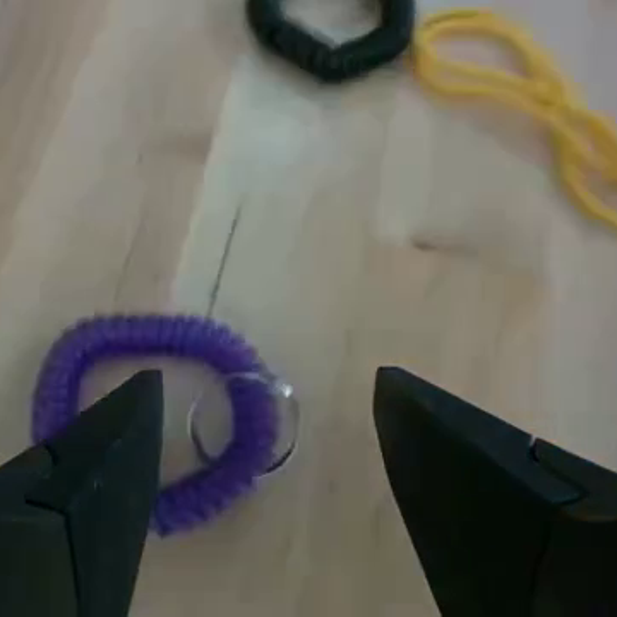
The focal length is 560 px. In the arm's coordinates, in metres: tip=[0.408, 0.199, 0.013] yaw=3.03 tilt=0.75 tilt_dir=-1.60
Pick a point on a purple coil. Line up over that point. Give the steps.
Purple coil: at (199, 340)
Where the gripper would land: (282, 417)
Offset right in the image ≈ -0.018 m
Offset up in the image ≈ 0.017 m
Image right, in the arm's axes = (cos(yaw), sin(yaw)) = (cos(3.03), sin(3.03)) = (-0.994, 0.111)
Image up, in the arm's axes = (-sin(yaw), cos(yaw)) = (-0.111, -0.994)
Move = offset right × image right + offset up × image up = -0.018 × (-0.994, 0.111) + 0.017 × (-0.111, -0.994) = (0.016, -0.019) m
Goal = tip + move = (0.408, 0.199) + (0.016, -0.019) = (0.424, 0.180) m
Length of the move = √(0.016² + (-0.019)²) = 0.025 m
Already lined up (within 0.02 m)? 0.025 ≥ 0.02, so no
